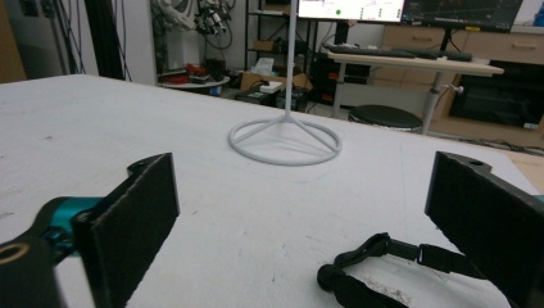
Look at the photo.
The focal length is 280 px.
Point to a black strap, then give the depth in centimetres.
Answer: <404, 250>, 17.3cm
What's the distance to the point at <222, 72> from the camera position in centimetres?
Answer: Approx. 298.4cm
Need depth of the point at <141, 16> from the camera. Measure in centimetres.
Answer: Approx. 230.7cm
